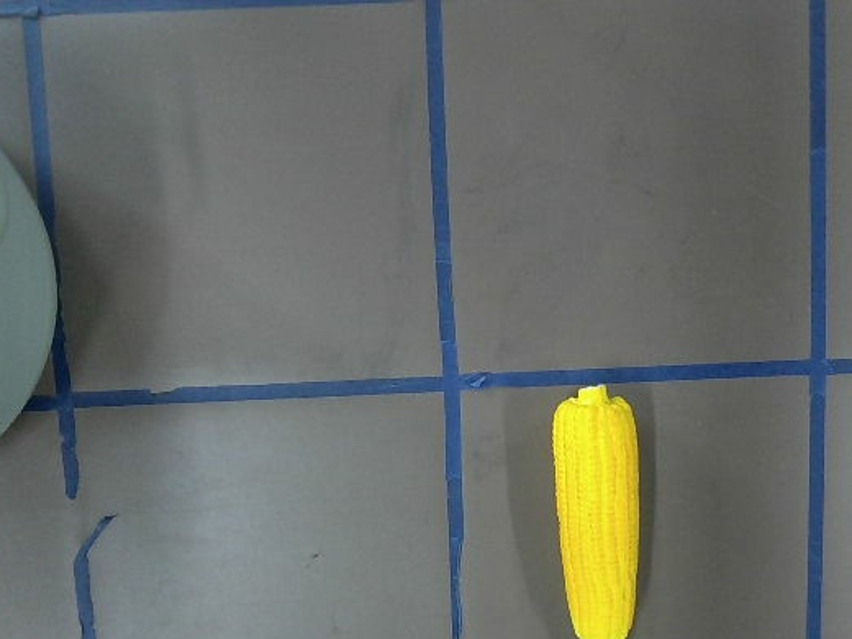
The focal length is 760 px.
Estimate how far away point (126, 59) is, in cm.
45.5
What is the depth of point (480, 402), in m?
0.48
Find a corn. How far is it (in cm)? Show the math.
Position in the image: (593, 426)
Edges: (561, 535), (638, 531)
Size in pixels = √((638 - 561)² + (535 - 531)²) = 77 px
True size ≈ 4.7 cm
Depth = focal length · true size / size in pixels = 760 · 4.7 / 77 = 46.4 cm
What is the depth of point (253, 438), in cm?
48.4
